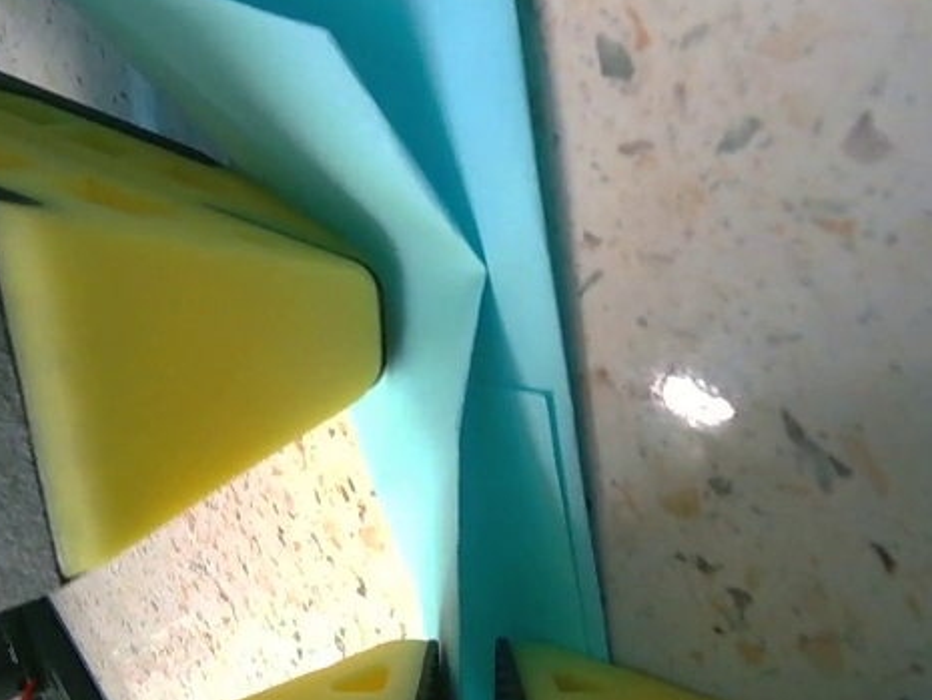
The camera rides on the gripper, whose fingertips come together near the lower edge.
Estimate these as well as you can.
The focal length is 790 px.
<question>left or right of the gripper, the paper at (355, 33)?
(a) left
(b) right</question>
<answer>a</answer>
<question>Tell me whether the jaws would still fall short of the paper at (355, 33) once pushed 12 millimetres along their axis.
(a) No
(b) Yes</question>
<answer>b</answer>
